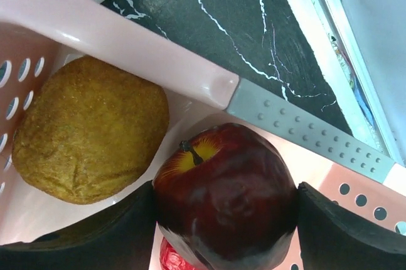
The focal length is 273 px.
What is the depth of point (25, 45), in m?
0.086
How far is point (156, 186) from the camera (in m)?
0.125
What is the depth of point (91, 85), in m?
0.100
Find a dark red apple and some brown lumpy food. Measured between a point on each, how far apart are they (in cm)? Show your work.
Dark red apple: pixel (228, 195), depth ≈ 10.7 cm
Brown lumpy food: pixel (90, 128), depth ≈ 10.2 cm
Difference across the image ≈ 5.8 cm
Depth difference = 10.7 − 10.2 = 0.5 cm
Total distance = √(difference across the image² + depth difference²) = √(5.8² + 0.5²) = 5.8 cm
